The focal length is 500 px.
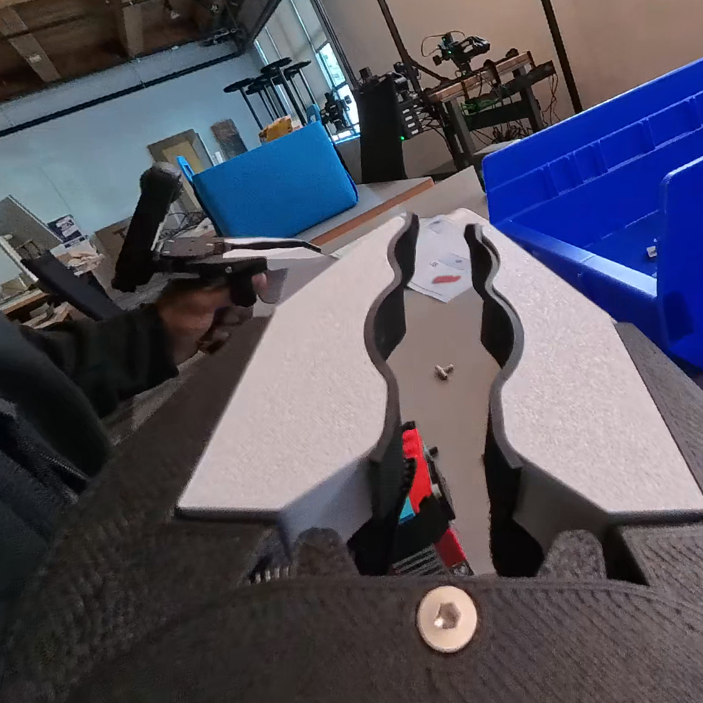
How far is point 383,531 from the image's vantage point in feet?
0.617

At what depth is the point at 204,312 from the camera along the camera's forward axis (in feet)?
1.775

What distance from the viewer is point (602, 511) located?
2.50 inches

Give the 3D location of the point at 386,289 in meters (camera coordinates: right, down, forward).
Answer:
(0.008, -0.014, 0.104)

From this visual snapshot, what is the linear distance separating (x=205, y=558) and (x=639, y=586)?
51 millimetres

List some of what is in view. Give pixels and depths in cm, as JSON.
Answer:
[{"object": "partly built lego model", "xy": [420, 499], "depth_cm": 18.7}]

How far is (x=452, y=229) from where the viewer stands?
0.540 metres

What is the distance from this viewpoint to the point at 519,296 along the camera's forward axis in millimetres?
98

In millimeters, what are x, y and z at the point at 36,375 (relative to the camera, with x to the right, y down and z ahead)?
(-195, 9, 375)

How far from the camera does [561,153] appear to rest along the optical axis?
0.353 meters

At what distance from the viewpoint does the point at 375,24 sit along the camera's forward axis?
4.550m

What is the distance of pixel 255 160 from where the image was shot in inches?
54.86
